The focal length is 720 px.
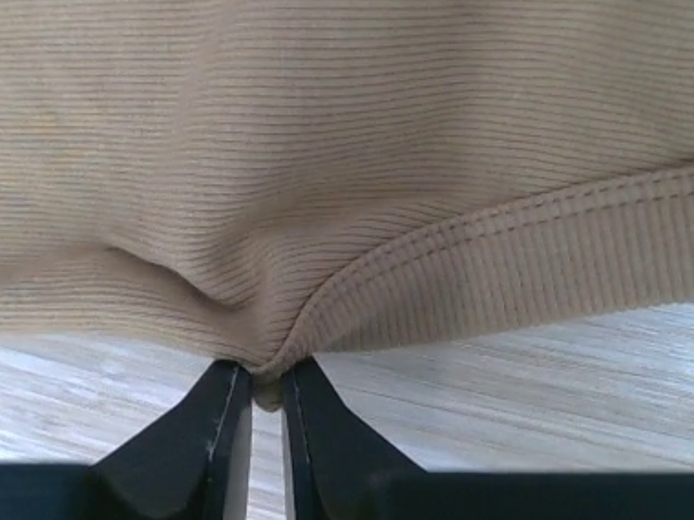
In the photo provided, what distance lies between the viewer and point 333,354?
155 mm

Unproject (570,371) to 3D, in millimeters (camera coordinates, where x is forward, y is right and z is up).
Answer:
(145, 44, -22)

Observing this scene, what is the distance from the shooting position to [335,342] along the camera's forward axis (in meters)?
0.148

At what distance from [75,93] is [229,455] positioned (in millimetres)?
92

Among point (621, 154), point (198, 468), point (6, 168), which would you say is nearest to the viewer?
point (198, 468)

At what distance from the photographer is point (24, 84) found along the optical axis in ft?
0.498

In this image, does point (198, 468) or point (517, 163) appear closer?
point (198, 468)

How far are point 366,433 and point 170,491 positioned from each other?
3.3 cm

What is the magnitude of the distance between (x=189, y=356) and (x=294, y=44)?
0.246 feet

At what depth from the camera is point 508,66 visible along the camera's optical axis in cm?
13.1

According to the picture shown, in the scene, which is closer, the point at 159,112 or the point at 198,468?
the point at 198,468

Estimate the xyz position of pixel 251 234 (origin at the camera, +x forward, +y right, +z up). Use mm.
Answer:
(150, -20, 5)

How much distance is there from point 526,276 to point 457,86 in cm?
3.8

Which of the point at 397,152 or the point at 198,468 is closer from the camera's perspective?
the point at 198,468

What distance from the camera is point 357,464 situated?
0.280 ft

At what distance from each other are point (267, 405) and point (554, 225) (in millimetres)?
69

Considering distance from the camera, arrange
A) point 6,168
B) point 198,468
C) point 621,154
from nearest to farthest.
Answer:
point 198,468, point 621,154, point 6,168

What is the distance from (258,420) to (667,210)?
0.315 feet

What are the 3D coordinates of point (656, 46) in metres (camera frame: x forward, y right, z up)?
(0.125, 0.051, 0.036)

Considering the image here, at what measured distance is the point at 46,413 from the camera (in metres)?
0.179

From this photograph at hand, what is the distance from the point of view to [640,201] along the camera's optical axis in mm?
132

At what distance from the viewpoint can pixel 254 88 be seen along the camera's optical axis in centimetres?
13.6

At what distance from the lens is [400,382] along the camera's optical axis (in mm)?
154
